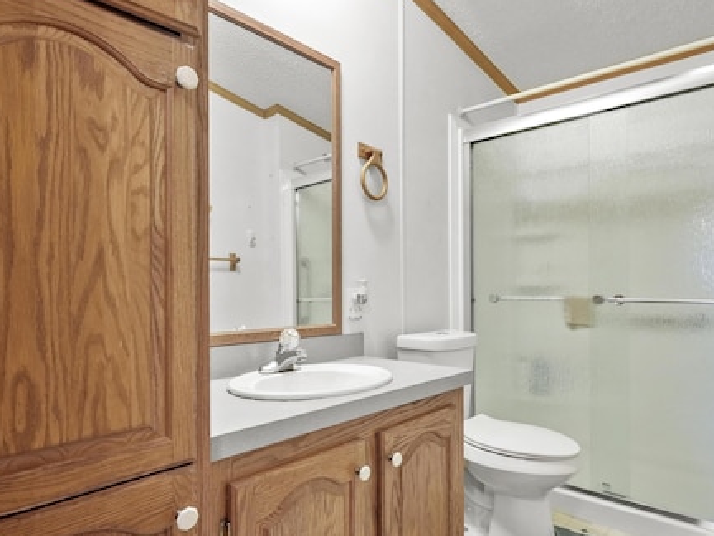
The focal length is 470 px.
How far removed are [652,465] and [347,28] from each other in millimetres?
2221

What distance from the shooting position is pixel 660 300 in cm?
192

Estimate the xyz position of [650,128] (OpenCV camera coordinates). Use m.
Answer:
(1.25, -0.59, 1.97)

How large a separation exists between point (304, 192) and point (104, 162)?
99 centimetres

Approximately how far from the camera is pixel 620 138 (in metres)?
2.06

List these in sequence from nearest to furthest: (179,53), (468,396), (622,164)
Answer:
(179,53), (622,164), (468,396)

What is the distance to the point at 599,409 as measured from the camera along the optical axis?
6.84 feet

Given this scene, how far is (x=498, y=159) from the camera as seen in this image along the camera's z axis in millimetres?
2456

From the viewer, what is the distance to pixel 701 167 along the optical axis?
72.6 inches

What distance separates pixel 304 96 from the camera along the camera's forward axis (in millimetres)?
1757

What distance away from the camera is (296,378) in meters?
1.46

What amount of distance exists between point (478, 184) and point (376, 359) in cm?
123

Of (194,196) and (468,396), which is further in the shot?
(468,396)

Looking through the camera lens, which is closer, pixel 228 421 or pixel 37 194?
pixel 37 194

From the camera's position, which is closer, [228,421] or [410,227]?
[228,421]

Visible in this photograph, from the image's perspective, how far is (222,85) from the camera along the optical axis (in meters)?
1.52

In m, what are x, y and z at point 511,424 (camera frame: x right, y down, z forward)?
(0.68, 0.69, 2.02)

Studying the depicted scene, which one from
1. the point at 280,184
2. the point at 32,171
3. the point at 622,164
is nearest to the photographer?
the point at 32,171

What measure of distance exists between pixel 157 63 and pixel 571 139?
1.96m

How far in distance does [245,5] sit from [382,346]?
1.35m

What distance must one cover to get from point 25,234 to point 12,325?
128 mm

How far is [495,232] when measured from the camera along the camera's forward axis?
2.46 meters

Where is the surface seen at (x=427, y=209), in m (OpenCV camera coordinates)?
(0.35, -0.28, 2.30)
